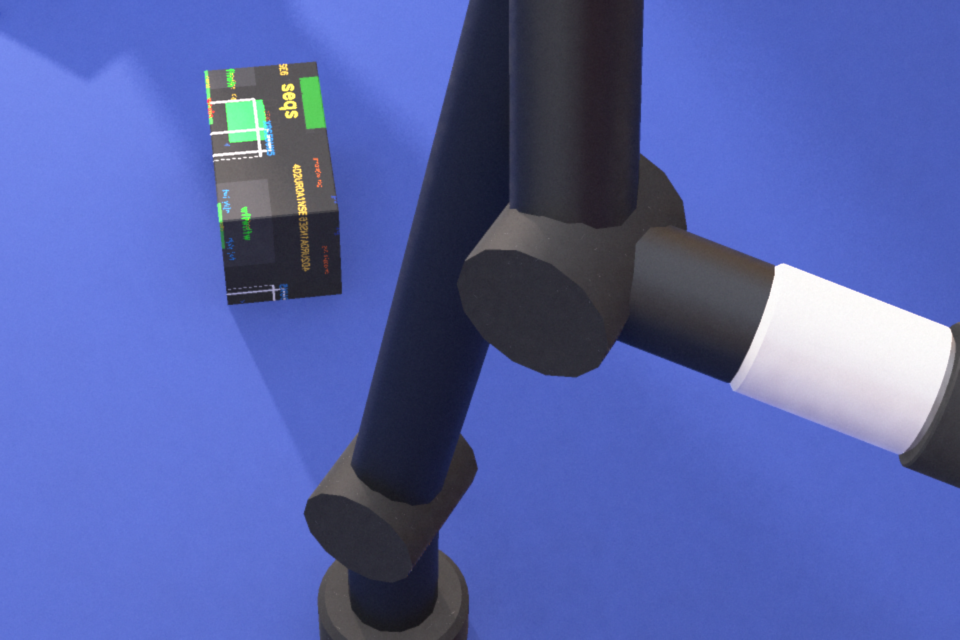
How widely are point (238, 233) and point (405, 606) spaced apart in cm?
27.7

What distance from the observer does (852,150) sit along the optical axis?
1398 mm

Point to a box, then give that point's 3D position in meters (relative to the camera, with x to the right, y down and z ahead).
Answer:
(274, 183), at (-0.123, -0.081, 1.261)

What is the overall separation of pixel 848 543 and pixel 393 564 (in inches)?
11.66

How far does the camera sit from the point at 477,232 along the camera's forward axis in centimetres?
84.4

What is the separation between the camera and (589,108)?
72.9 cm

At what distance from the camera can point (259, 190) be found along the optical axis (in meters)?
1.26

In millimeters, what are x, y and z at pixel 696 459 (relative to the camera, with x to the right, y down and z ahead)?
(125, 81, 1225)

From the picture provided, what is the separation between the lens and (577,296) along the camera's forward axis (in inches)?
29.09

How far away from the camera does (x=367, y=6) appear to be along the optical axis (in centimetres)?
148.3

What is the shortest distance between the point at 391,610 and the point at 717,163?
44.1 cm

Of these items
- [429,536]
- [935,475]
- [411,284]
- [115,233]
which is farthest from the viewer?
[115,233]

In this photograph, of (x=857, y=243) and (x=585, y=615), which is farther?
(x=857, y=243)

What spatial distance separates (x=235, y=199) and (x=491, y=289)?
1.694 ft

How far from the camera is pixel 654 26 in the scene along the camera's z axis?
1.48m

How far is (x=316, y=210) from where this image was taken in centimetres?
124.7

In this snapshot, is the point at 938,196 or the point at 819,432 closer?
the point at 819,432

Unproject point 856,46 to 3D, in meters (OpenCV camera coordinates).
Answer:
(0.261, -0.190, 1.466)
